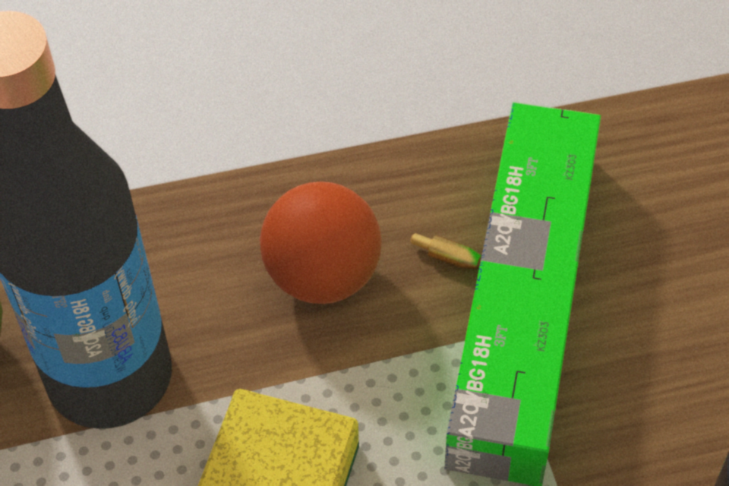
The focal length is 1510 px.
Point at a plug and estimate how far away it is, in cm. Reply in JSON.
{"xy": [448, 251], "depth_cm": 73.3}
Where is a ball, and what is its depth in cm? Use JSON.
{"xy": [320, 242], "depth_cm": 68.6}
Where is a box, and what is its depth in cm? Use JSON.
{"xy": [523, 298], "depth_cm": 68.5}
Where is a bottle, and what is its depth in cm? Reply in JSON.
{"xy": [72, 248], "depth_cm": 57.7}
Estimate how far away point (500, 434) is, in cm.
64.7
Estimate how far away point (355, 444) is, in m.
0.670
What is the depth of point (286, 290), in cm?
70.6
